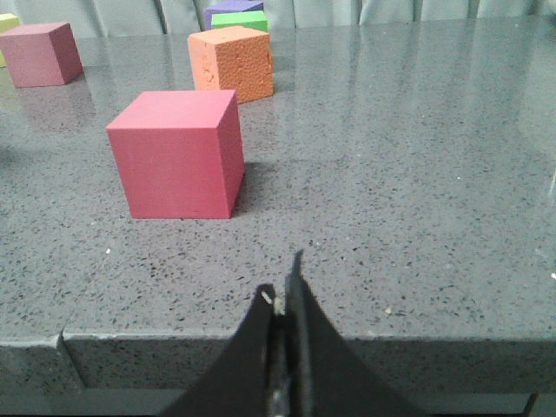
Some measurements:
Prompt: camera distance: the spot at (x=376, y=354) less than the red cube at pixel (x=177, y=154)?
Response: Yes.

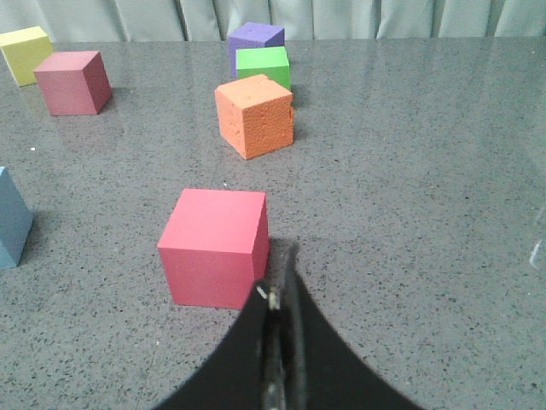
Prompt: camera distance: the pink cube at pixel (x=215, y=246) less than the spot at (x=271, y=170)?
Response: Yes.

